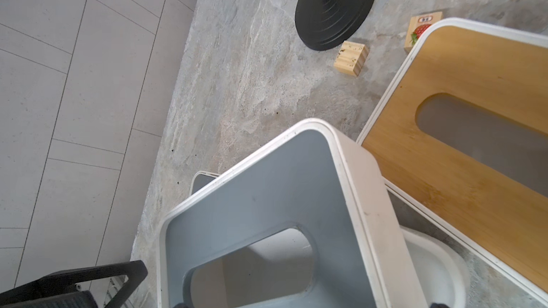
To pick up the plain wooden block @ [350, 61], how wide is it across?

Approximately 34 mm.

